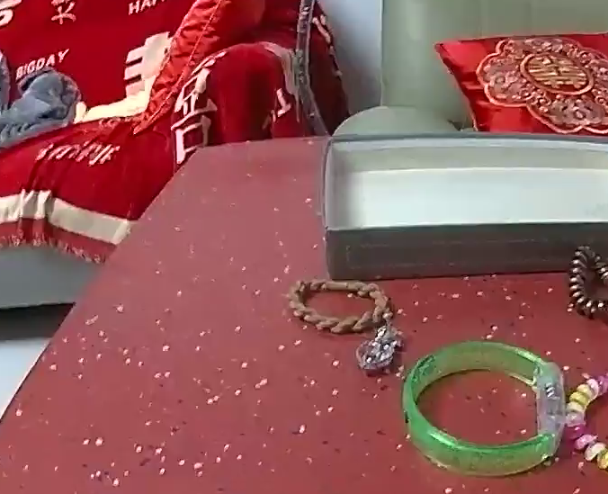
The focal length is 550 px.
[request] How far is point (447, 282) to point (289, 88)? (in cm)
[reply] 70.7
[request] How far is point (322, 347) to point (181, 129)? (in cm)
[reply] 73.8
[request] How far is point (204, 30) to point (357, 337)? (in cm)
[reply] 95.7
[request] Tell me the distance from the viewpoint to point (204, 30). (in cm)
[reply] 107.5
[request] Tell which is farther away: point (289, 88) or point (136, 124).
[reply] point (136, 124)
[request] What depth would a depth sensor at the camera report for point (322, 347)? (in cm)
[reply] 29.0
